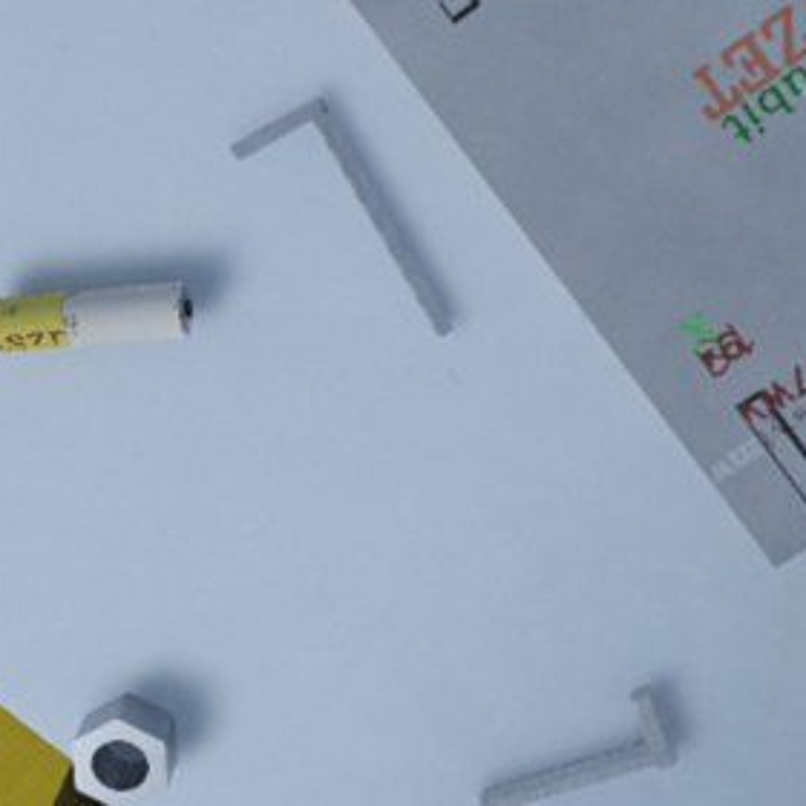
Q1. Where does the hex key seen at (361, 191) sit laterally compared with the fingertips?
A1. 1.8cm left

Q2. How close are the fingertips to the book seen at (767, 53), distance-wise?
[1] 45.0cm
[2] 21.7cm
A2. [2] 21.7cm

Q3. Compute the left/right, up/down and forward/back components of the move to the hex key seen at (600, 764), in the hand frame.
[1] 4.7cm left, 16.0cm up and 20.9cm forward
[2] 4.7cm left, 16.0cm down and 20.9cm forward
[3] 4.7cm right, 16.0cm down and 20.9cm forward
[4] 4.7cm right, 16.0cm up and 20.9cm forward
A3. [3] 4.7cm right, 16.0cm down and 20.9cm forward

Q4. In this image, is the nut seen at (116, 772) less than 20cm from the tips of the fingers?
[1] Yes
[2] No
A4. [2] No

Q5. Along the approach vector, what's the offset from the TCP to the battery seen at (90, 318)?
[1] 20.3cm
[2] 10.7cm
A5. [1] 20.3cm

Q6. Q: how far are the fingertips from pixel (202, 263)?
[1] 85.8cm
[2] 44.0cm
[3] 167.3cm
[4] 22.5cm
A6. [4] 22.5cm

